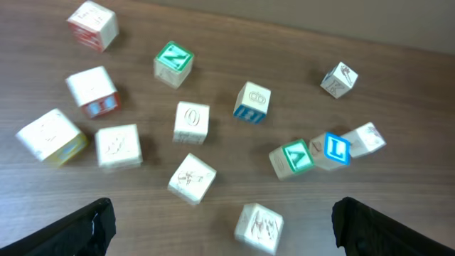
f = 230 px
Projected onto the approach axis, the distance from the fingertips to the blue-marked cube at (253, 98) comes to 16cm.
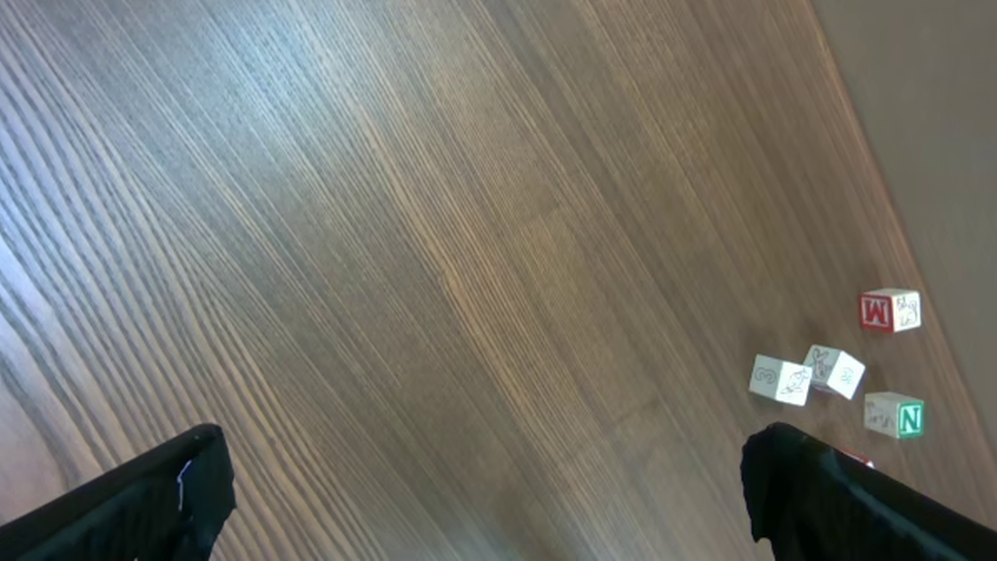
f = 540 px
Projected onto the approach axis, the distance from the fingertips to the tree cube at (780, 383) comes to 26cm.
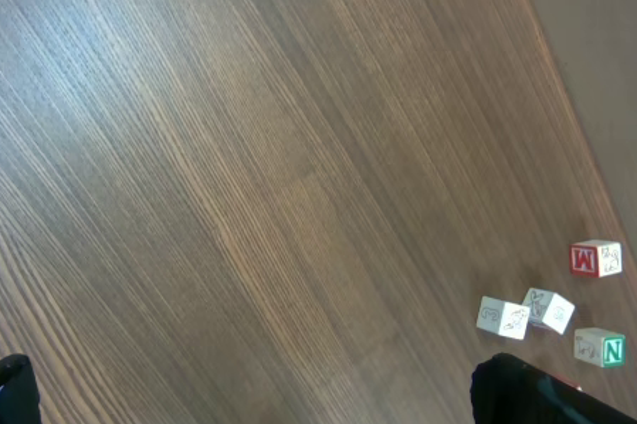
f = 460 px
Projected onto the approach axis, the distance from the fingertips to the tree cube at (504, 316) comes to 26cm.
